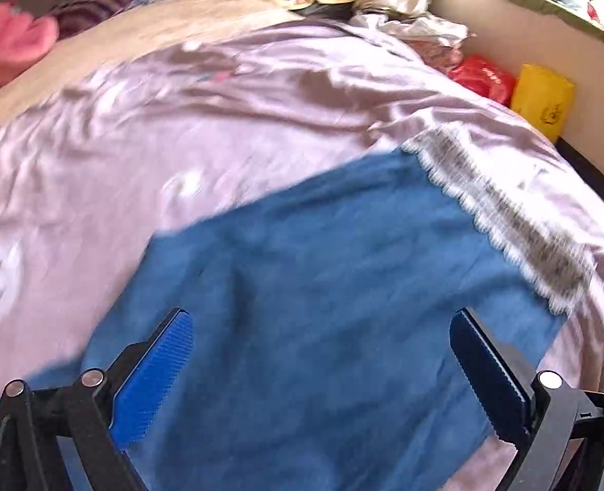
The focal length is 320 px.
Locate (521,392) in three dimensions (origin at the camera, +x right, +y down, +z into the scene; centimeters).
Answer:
(5.2, 3.7, 5.8)

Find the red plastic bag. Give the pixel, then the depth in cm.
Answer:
(481, 77), 119.3 cm

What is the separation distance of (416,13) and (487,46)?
0.411m

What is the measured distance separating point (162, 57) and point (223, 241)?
19.14 inches

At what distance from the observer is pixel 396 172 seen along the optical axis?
0.246 m

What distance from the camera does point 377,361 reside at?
169mm

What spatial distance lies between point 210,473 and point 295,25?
2.264ft

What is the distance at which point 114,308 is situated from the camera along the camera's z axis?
0.175m

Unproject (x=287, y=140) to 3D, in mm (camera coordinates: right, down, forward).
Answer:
(-15, -105, 309)

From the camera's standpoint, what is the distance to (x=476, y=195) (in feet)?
0.775

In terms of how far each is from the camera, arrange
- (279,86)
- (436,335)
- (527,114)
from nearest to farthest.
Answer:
(436,335) < (279,86) < (527,114)

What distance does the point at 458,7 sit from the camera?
3.978 feet

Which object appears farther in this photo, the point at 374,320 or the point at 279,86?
the point at 279,86

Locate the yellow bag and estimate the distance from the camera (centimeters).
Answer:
(541, 103), 96.0 centimeters

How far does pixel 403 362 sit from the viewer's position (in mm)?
169

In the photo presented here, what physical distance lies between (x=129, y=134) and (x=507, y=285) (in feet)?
1.309

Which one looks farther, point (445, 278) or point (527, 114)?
point (527, 114)

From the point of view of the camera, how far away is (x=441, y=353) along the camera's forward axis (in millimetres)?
172

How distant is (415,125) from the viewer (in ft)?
0.976
